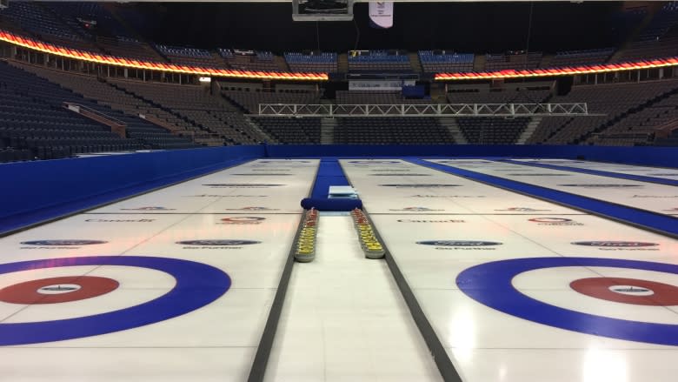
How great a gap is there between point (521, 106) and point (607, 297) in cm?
4200

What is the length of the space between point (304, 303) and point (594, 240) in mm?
4275

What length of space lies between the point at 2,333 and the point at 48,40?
36.2 meters

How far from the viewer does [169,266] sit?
555 centimetres

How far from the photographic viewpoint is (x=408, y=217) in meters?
9.16

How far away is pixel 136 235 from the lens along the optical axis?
7.38 m

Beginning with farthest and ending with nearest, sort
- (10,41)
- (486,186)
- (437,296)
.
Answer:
(10,41)
(486,186)
(437,296)

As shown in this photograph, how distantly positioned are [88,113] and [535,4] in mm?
35062

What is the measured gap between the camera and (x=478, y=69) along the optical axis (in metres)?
50.2

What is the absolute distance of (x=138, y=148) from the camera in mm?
23969

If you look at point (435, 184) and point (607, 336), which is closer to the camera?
point (607, 336)

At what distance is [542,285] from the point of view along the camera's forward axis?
4852 millimetres

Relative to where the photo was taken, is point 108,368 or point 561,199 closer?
point 108,368

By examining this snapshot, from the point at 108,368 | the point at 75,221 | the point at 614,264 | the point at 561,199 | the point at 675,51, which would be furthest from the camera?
the point at 675,51

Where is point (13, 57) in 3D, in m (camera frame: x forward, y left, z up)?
(32.03, 18.16, 7.42)

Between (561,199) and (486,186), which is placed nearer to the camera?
(561,199)

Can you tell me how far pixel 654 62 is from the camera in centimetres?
4116

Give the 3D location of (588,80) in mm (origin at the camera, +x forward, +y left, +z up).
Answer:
(47531, -20618, 9140)

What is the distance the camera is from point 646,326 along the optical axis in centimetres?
374

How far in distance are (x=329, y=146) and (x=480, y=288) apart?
3525cm

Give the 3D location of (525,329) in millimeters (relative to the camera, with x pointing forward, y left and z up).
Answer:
(3717, -1207, -895)

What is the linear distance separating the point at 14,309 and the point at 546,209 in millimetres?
8507

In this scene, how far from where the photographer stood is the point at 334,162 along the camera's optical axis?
1183 inches
